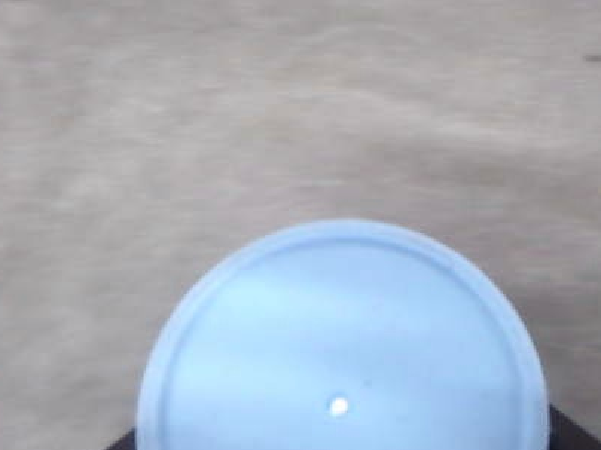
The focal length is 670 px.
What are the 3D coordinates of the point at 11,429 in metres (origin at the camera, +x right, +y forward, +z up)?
(-0.088, 0.209, -0.063)

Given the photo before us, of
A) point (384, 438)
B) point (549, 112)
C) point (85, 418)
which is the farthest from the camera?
point (549, 112)

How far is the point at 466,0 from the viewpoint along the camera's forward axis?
0.831ft

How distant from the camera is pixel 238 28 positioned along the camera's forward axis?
0.264 m

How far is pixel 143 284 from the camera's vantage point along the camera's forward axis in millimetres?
223

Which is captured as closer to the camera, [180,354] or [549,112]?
[180,354]

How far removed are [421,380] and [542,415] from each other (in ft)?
0.054

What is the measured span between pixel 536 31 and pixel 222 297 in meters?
0.191

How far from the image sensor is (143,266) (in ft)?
0.742

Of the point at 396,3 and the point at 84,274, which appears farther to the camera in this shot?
the point at 396,3

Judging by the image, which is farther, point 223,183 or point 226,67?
point 226,67

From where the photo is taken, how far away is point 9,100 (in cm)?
26.5

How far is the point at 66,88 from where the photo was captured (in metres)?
0.264

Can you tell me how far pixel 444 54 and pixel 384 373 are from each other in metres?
0.180

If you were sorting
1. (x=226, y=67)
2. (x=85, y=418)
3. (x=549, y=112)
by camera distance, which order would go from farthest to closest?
(x=226, y=67)
(x=549, y=112)
(x=85, y=418)

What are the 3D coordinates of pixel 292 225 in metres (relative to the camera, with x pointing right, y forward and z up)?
(-0.003, 0.224, 0.000)

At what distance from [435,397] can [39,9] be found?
0.254 m

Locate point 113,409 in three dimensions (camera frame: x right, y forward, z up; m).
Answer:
(-0.057, 0.207, -0.056)

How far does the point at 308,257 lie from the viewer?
9.8 cm

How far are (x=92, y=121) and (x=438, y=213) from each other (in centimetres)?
13.0

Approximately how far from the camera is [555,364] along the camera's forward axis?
0.191 meters

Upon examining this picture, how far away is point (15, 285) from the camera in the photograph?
23.0 cm

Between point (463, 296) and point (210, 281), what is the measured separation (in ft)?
0.120
